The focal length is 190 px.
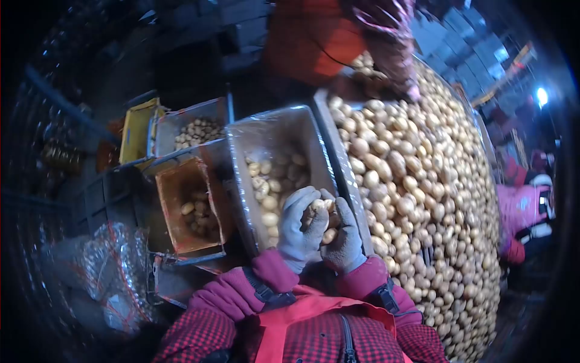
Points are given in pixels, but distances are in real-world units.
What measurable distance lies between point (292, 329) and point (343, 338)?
0.202 feet

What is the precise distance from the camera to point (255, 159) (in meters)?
0.680

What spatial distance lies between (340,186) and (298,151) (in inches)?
10.96

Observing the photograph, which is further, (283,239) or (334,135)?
(334,135)

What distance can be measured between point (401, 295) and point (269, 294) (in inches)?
10.28

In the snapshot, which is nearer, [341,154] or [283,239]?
[283,239]

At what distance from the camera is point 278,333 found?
0.537 feet

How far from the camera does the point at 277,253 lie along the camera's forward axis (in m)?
0.310

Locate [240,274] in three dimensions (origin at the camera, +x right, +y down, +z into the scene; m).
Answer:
(-0.083, 0.167, 0.309)

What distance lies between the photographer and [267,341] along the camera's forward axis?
149 mm

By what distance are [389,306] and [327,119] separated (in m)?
0.451

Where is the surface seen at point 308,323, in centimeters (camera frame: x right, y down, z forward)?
(2.9, 17.7, 18.6)

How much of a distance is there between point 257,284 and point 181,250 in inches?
13.79

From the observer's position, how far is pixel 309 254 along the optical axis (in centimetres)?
30.9

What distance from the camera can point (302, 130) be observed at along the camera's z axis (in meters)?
0.582

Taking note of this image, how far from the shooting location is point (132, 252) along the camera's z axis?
2.353 feet

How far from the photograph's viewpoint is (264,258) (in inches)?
12.13

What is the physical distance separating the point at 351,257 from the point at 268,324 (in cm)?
18.6

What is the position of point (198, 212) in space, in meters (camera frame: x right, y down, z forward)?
(-0.429, 0.140, 0.846)

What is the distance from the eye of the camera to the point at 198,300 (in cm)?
26.3
